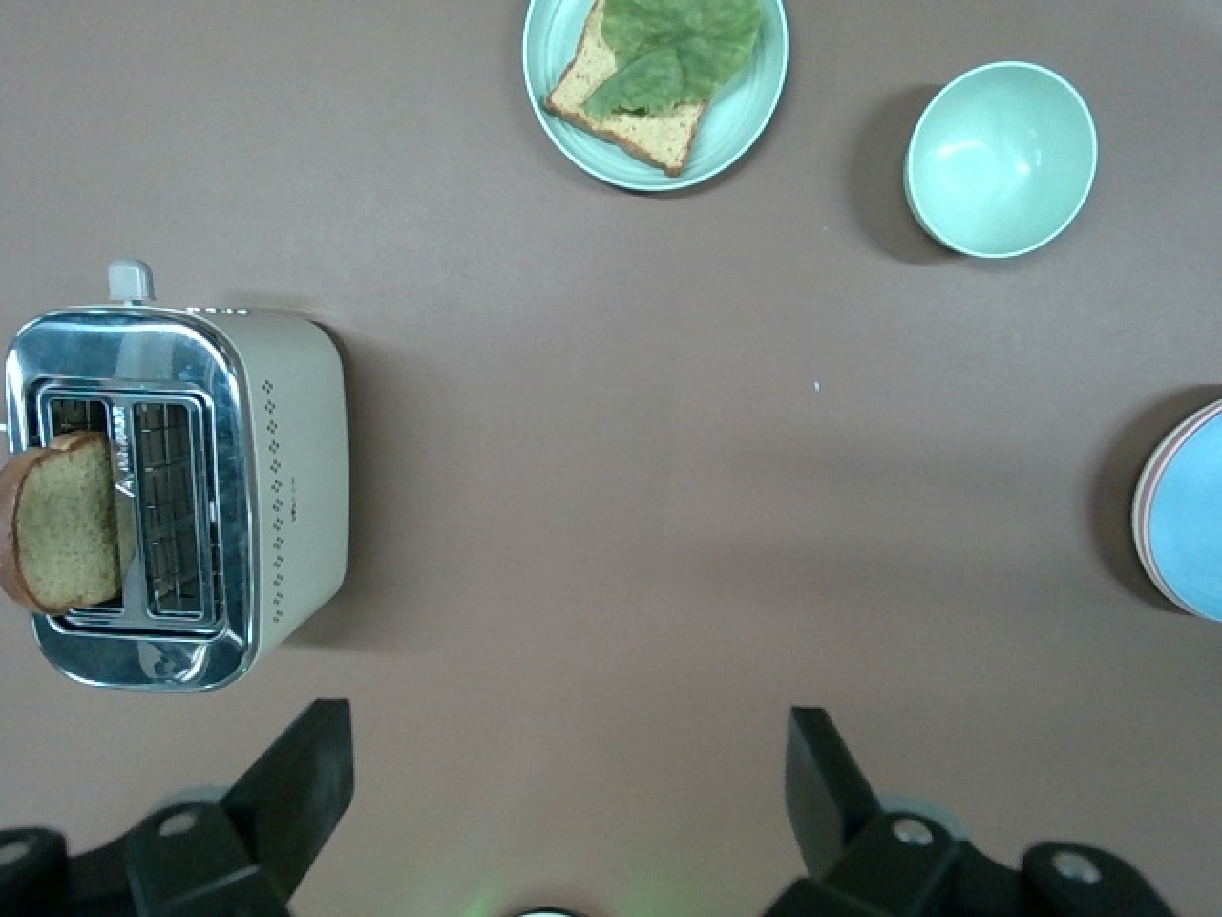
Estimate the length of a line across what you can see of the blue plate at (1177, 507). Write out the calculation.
Actual span ≈ 14.4 cm
Opposite edges: (1178, 428), (1178, 604)
Span in the image = 604 − 428 = 176 px
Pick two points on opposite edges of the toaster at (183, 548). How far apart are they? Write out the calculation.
Actual span ≈ 25.0 cm
Opposite edges: (171, 307), (191, 691)
Span in the image = √((191 − 171)² + (691 − 307)²) = 385 px
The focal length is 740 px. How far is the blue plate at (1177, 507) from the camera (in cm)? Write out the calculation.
Distance from the camera = focal length × actual span / span in the image = 740 × 14.4 / 176 = 60.5 cm
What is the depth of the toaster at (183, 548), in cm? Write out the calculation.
Distance from the camera = focal length × actual span / span in the image = 740 × 25.0 / 385 = 48.1 cm
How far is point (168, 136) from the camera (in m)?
0.592
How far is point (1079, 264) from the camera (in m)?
0.589
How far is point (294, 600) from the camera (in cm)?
53.7
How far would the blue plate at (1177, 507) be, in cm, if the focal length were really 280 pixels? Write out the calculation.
Distance from the camera = focal length × actual span / span in the image = 280 × 14.4 / 176 = 22.9 cm
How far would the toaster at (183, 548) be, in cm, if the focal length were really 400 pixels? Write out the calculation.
Distance from the camera = focal length × actual span / span in the image = 400 × 25.0 / 385 = 26.0 cm
